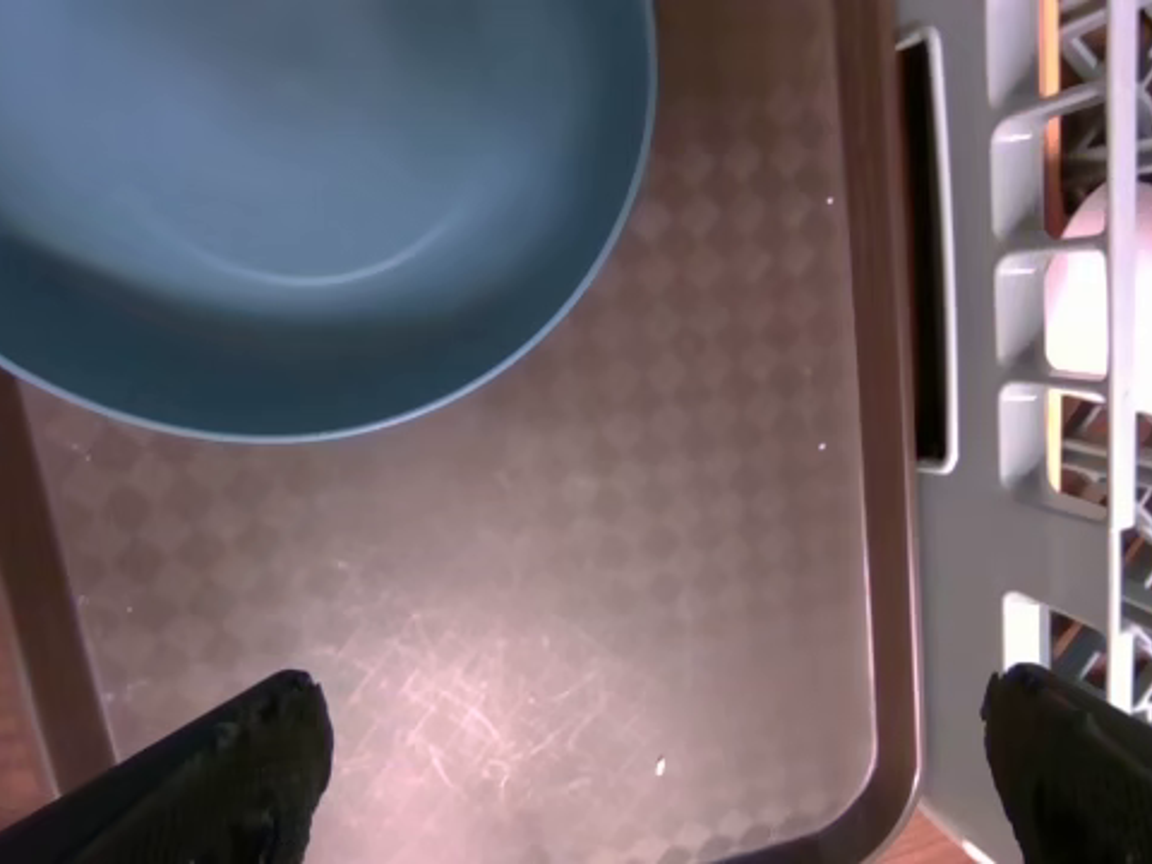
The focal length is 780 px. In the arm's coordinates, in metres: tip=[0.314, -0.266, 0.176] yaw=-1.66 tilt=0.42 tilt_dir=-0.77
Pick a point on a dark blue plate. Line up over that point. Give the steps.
Dark blue plate: at (253, 212)
Where the gripper would land: (506, 460)
Gap right in the picture ≈ -0.076 m
Gap up in the picture ≈ 0.079 m
Picture right, in the arm's axes = (cos(yaw), sin(yaw)) = (cos(-1.66), sin(-1.66)) = (-0.089, -0.996)
Picture up, in the arm's axes = (-sin(yaw), cos(yaw)) = (0.996, -0.089)
Move = gap right × picture right + gap up × picture up = -0.076 × (-0.089, -0.996) + 0.079 × (0.996, -0.089) = (0.085, 0.069) m
Goal = tip + move = (0.314, -0.266) + (0.085, 0.069) = (0.399, -0.197) m
Distance to move = √(0.085² + 0.069²) = 0.109 m
Lined up before moving (within 0.02 m)? 0.109 ≥ 0.02, so no
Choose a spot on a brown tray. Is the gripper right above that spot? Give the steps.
Brown tray: at (574, 574)
Where the gripper would land: (506, 460)
Gap right in the picture ≈ 0.023 m
Gap up in the picture ≈ -0.043 m
Picture right, in the arm's axes = (cos(yaw), sin(yaw)) = (cos(-1.66), sin(-1.66)) = (-0.089, -0.996)
Picture up, in the arm's axes = (-sin(yaw), cos(yaw)) = (0.996, -0.089)
Move = gap right × picture right + gap up × picture up = 0.023 × (-0.089, -0.996) + (-0.043) × (0.996, -0.089) = (-0.045, -0.019) m
Goal = tip + move = (0.314, -0.266) + (-0.045, -0.019) = (0.269, -0.285) m
Distance to move = √((-0.045)² + (-0.019)²) = 0.049 m
Lined up (within 0.02 m)? 0.049 ≥ 0.02, so no
